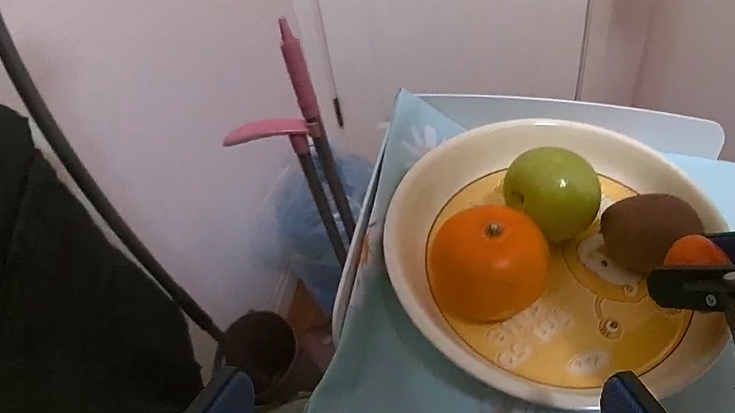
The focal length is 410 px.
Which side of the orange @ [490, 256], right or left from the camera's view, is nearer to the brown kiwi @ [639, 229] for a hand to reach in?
right
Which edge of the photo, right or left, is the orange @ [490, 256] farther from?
left
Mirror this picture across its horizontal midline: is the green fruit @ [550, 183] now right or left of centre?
right
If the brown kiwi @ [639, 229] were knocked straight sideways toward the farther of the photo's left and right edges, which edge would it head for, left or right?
left
